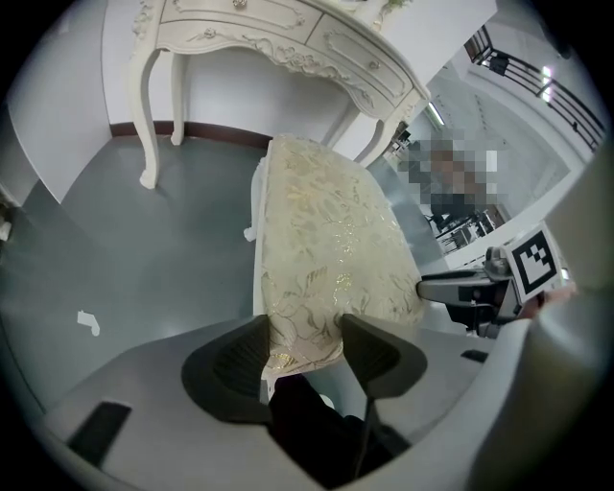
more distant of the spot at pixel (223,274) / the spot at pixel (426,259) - The spot at pixel (426,259)
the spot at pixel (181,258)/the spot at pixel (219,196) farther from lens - The spot at pixel (219,196)
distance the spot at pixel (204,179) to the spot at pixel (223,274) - 491 millimetres
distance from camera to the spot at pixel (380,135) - 498 millimetres
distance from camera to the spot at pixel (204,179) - 587 millimetres
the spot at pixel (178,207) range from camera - 475 millimetres
